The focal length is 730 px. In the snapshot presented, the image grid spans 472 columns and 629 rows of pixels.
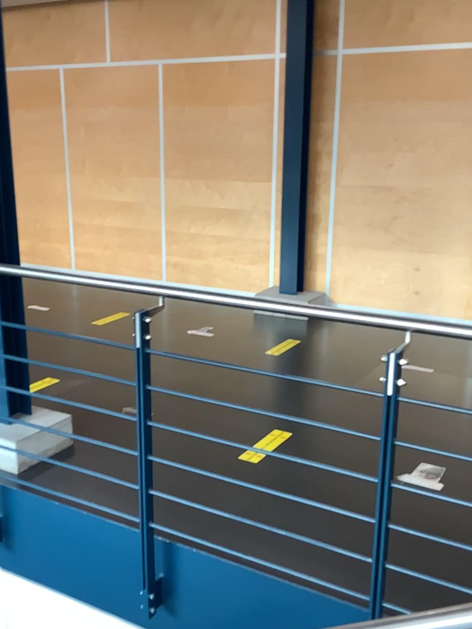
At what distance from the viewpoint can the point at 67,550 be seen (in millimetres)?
3044

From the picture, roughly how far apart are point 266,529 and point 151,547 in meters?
0.46

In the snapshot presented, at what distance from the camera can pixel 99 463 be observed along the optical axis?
10.9ft

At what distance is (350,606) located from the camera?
2.46m

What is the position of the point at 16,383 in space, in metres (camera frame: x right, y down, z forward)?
(-0.98, 0.31, 3.21)

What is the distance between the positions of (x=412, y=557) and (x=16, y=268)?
1863 millimetres

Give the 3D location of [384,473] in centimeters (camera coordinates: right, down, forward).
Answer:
(44, 47, 214)

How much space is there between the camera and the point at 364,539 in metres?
2.71

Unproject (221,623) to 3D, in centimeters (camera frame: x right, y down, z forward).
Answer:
(-5, 115, 269)

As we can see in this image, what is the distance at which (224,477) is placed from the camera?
3189 millimetres

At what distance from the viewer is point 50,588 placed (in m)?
3.15

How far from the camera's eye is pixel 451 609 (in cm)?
106

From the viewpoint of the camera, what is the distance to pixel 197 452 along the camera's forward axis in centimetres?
343

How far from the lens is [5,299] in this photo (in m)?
3.31
